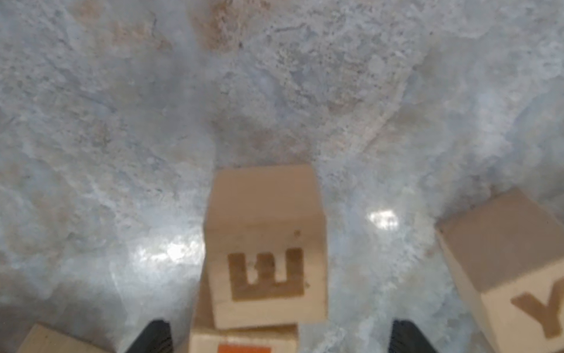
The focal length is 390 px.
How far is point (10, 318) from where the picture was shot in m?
0.143

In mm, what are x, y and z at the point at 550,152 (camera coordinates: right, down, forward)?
(86, -8, 125)

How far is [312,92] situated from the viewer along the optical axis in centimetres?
11.4

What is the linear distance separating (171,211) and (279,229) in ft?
0.152

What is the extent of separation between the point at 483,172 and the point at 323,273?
6.4 cm

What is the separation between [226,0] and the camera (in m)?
0.102

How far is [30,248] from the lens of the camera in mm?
132

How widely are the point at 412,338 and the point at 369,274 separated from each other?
0.177 feet

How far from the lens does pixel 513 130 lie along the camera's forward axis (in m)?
0.122

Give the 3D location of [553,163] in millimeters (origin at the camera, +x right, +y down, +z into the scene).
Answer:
(88, -5, 127)

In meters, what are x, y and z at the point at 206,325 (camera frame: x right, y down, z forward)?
(-0.020, 0.036, 0.112)

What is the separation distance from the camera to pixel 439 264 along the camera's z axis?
14.2cm

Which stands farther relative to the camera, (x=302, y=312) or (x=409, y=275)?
(x=409, y=275)

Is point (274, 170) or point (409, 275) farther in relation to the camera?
point (409, 275)

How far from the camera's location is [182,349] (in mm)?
146

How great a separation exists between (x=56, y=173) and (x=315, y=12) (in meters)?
0.089

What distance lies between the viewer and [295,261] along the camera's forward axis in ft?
0.340

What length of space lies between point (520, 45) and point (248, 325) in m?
0.106

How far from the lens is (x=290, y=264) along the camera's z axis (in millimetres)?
104

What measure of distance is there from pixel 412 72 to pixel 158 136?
77 millimetres
